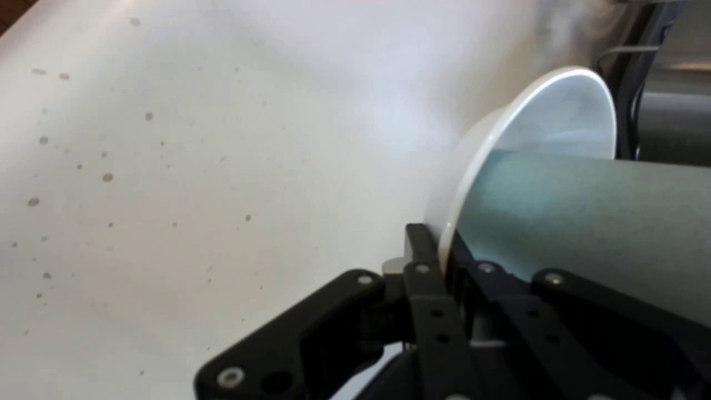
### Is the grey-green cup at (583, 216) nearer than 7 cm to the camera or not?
No

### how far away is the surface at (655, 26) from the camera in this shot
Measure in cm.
Approximately 34.4 cm

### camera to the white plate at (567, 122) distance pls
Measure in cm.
Approximately 18.9 cm

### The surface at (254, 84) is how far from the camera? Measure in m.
Approximately 0.171 m

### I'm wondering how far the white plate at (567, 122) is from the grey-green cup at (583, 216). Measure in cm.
Approximately 6.9 cm

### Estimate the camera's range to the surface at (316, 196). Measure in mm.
Approximately 206 mm

